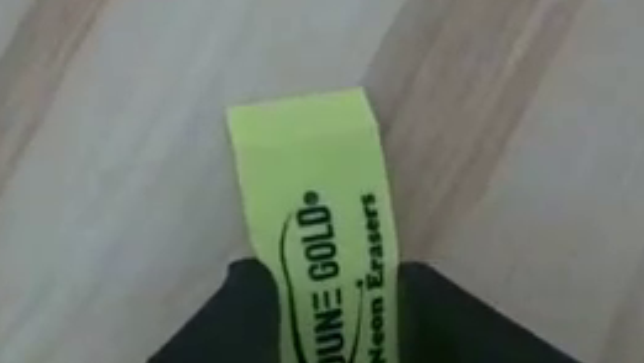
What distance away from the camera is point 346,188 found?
0.333 feet

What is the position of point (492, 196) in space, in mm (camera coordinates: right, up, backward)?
(22, -2, -105)

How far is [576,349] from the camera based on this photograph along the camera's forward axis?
0.339 ft

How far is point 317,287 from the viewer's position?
101mm

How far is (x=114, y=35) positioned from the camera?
105 millimetres

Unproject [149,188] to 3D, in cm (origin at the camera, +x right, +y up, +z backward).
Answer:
(-2.3, -0.1, -10.3)

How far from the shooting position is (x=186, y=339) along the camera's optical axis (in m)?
0.081

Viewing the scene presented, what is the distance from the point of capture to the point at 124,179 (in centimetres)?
10.3

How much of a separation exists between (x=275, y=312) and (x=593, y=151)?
0.155 ft

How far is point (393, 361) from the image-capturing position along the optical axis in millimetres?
102

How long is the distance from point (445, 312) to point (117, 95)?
5.0cm

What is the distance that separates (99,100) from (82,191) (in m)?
0.012

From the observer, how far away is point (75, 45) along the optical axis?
0.342 ft

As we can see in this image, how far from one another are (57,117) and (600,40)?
7.3 cm

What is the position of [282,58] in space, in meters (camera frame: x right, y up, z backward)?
(-0.005, 0.016, -0.106)

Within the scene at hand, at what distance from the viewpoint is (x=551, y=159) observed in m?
0.106

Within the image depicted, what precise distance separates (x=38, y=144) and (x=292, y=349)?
42 millimetres
